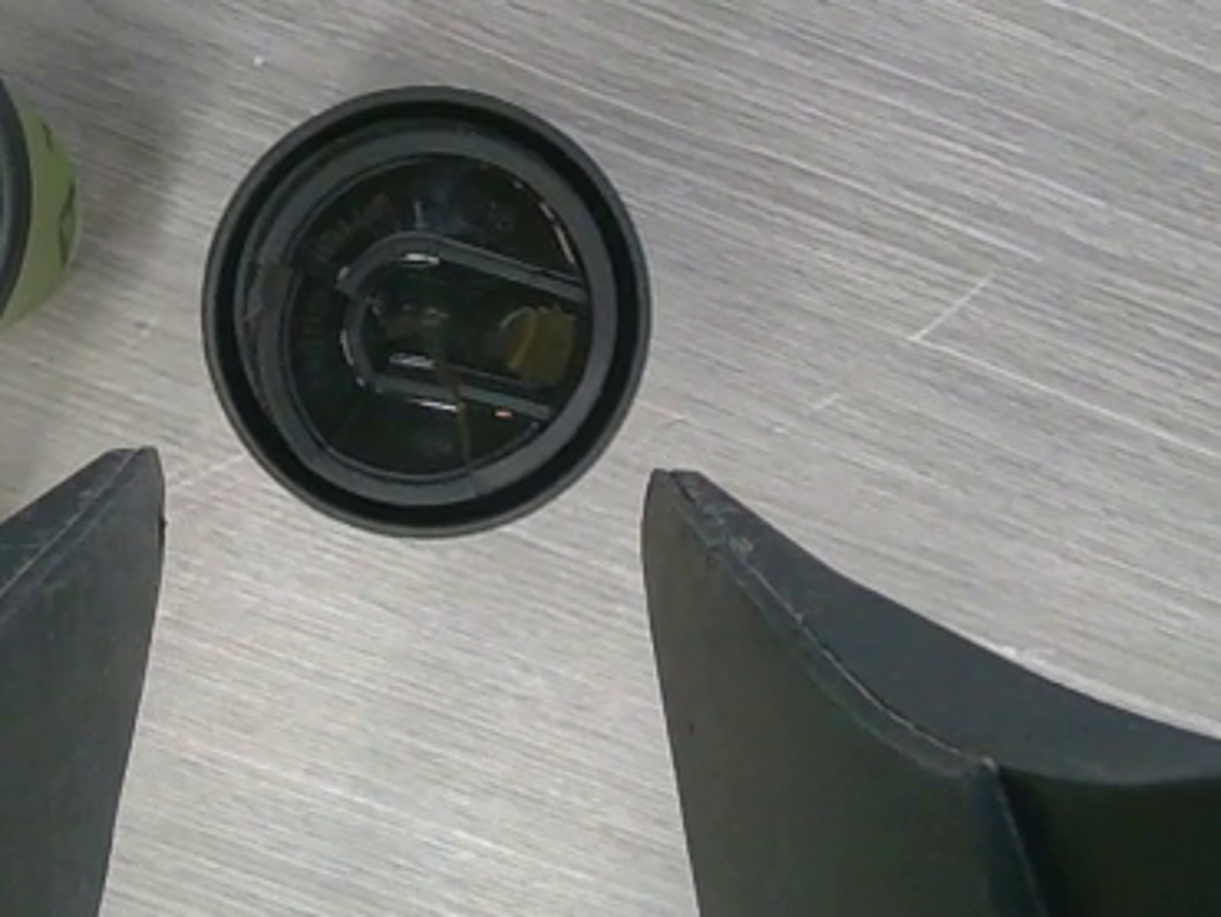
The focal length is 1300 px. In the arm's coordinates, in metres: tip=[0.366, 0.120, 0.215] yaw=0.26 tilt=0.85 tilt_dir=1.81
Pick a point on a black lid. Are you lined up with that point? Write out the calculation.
Black lid: pixel (427, 291)
Spot straight below the gripper: (391, 417)
Offset right in the picture ≈ 0.006 m
Offset up in the picture ≈ 0.024 m
Picture right, in the arm's axes = (cos(yaw), sin(yaw)) = (cos(0.26), sin(0.26)) = (0.966, 0.257)
Picture up, in the arm's axes = (-sin(yaw), cos(yaw)) = (-0.257, 0.966)
Move = offset right · picture right + offset up · picture up = 0.006 · (0.966, 0.257) + 0.024 · (-0.257, 0.966) = (0.000, 0.025) m
Target = tip + move = (0.366, 0.120) + (0.000, 0.025) = (0.366, 0.145) m
Distance to move = √(0.000² + 0.025²) = 0.025 m
Lined up (within 0.02 m)? 0.025 ≥ 0.02, so no
